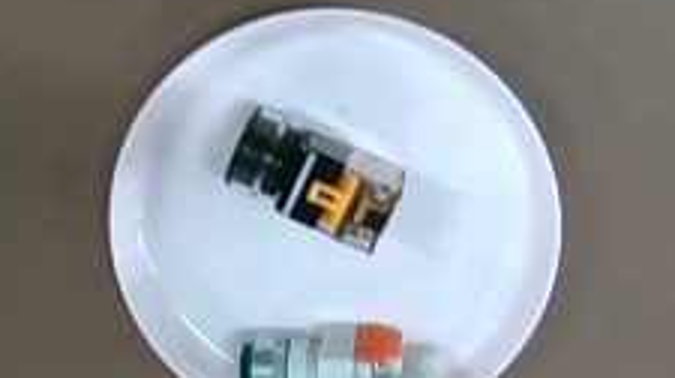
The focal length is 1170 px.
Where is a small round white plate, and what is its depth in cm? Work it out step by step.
Position in the image: (214, 265)
Edge pixels: (109, 223), (559, 223)
Span in pixels = 559 − 109 = 450 px
Actual span ≈ 18.3 cm
Distance = focal length × actual span ÷ span in pixels = 1170 × 18.3 ÷ 450 = 47.6 cm
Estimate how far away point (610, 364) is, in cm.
49.7
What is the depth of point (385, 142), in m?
0.466
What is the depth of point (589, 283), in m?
0.484
